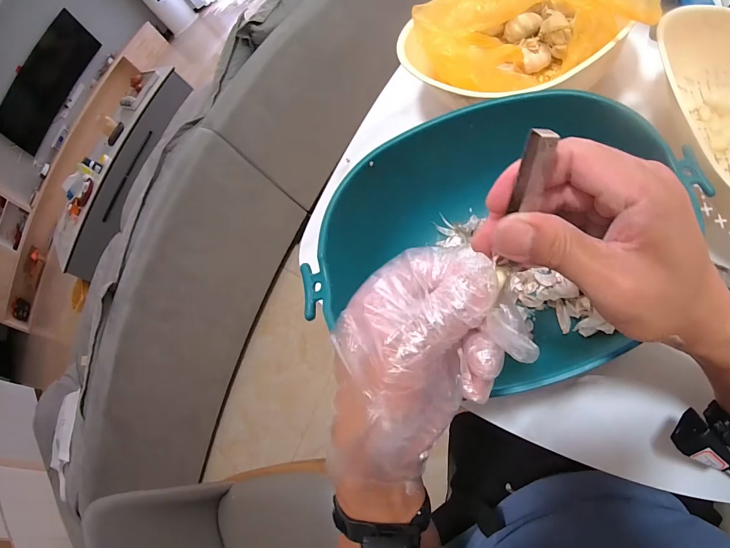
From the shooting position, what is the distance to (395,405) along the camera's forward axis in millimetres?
186

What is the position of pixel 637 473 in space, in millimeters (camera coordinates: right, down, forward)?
(233, 188, 255)

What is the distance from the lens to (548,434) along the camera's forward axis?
305 millimetres

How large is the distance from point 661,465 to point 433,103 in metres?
0.505

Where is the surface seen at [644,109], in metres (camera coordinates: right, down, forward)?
(0.321, -0.206, 0.349)

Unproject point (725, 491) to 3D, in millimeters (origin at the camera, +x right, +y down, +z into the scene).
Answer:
(311, 212, 199)

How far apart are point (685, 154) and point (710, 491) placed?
0.316 m

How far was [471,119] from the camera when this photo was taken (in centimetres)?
32.9

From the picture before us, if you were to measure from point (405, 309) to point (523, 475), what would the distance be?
429mm

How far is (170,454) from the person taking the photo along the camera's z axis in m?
1.236

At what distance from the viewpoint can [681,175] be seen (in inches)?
8.54

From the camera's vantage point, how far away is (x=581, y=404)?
0.975 ft

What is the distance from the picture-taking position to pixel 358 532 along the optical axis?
250 mm

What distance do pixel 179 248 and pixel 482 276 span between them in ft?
3.574

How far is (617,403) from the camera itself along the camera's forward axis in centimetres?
28.0

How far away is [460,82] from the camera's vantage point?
356 mm
